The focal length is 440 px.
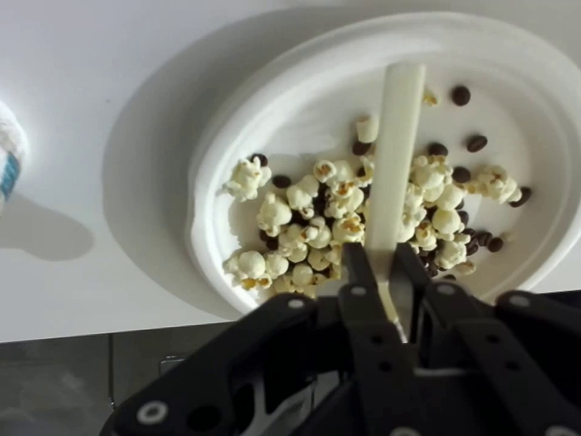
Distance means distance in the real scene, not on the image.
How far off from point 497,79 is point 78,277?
26.5 cm

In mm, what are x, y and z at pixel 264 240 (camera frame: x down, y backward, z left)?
(13, -252, 15)

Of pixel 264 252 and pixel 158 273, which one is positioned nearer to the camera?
pixel 264 252

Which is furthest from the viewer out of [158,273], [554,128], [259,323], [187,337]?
[187,337]

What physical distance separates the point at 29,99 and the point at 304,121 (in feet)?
0.421

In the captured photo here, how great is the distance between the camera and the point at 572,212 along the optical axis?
0.793ft

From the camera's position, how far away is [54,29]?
190mm

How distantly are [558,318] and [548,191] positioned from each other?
157mm

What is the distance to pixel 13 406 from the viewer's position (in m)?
1.893

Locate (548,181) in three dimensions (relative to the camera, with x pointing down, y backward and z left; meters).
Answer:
(-0.020, -0.239, -0.140)

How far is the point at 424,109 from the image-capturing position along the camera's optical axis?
21.3 centimetres

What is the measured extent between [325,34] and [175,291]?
19.3 cm

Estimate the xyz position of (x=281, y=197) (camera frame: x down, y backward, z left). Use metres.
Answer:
(-0.011, -0.237, 0.005)

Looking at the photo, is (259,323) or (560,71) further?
(560,71)

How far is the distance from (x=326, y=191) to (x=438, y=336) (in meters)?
0.128

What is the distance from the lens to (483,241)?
0.884 feet

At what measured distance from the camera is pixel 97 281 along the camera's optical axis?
0.953 ft

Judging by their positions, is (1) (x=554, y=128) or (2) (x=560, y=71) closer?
(2) (x=560, y=71)

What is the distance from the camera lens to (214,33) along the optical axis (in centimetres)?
19.2

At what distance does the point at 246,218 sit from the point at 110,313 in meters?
0.139

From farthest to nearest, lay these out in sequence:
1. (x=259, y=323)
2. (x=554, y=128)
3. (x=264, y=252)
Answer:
(x=264, y=252)
(x=554, y=128)
(x=259, y=323)

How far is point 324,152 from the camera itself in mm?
228

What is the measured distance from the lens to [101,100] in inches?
8.29
